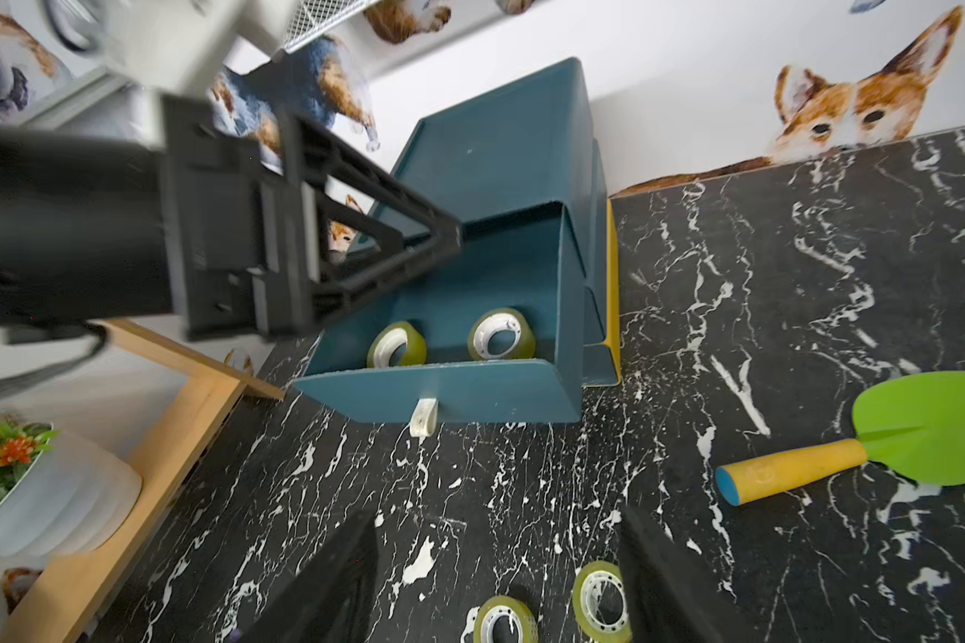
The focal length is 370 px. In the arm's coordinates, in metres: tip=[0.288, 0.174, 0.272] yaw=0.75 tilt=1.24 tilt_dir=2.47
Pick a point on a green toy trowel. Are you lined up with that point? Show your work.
Green toy trowel: pixel (904, 413)
Where the gripper would land if it went straight down: (644, 630)
Gap right in the image ≈ 0.216 m
Gap up in the image ≈ 0.113 m
Image right, in the arm's axes = (cos(yaw), sin(yaw)) = (cos(0.75), sin(0.75)) = (0.732, 0.682)
Image up, in the arm's axes = (-sin(yaw), cos(yaw)) = (-0.682, 0.732)
Move = gap right × image right + gap up × image up = 0.216 × (0.732, 0.682) + 0.113 × (-0.682, 0.732) = (0.081, 0.230) m
Target = tip + move = (0.288, 0.174) + (0.081, 0.230) = (0.369, 0.404) m
Length of the move = √(0.081² + 0.230²) = 0.244 m
Lined up (within 0.02 m)? 0.244 ≥ 0.02, so no
